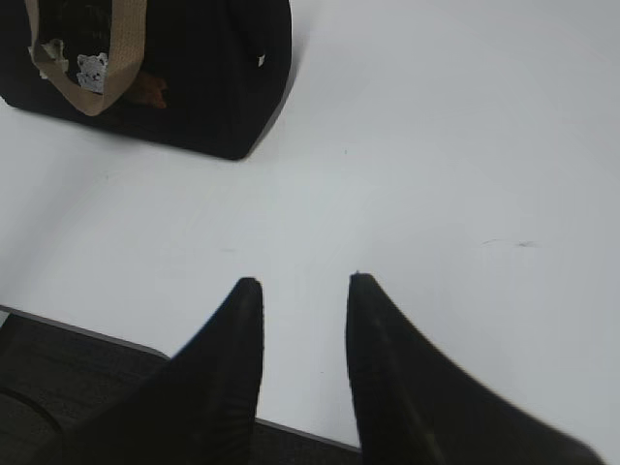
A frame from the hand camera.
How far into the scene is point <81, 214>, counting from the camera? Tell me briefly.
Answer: Estimated at 15.8 inches.
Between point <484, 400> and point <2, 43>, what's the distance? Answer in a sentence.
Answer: It comes to 19.3 inches.
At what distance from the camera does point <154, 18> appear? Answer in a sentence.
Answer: The camera is 13.9 inches from point <154, 18>.
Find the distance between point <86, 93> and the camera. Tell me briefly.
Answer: Around 16.1 inches.
